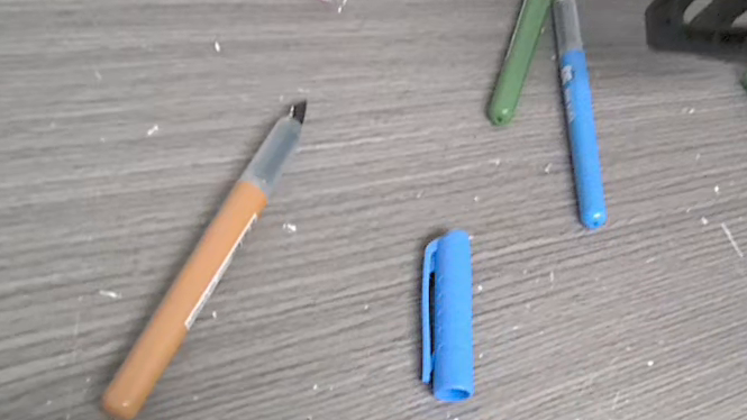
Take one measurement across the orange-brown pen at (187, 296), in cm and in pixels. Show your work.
True size ≈ 12.2 cm
Endpoints: (113, 415), (306, 107)
Size in pixels = √((306 - 113)² + (415 - 107)²) = 363 px
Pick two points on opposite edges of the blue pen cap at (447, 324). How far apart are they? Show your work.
True size ≈ 5.7 cm
Endpoints: (447, 233), (447, 401)
Size in pixels = 401 - 233 = 168 px
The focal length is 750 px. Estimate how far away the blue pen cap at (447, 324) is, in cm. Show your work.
Depth = focal length · true size / size in pixels = 750 · 5.7 / 168 = 25.4 cm
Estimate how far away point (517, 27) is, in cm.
33.6
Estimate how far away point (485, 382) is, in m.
0.266
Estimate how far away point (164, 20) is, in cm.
26.8
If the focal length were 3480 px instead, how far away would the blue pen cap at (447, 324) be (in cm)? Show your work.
Depth = focal length · true size / size in pixels = 3480 · 5.7 / 168 = 118.1 cm
